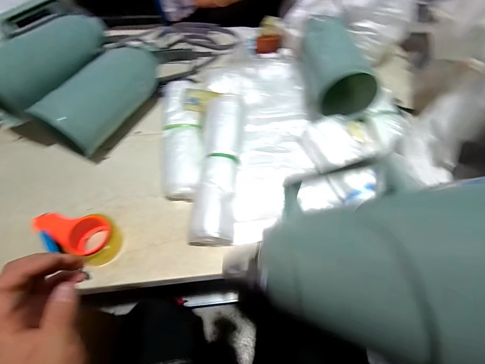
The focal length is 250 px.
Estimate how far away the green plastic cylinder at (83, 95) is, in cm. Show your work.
Edges: (61, 139), (149, 51)
Real size ≈ 32.7 cm
Size in the image = √((149 − 61)² + (139 − 51)²) = 124 px
Distance from the camera = focal length × real size ÷ size in the image = 250 × 32.7 ÷ 124 = 65.9 cm
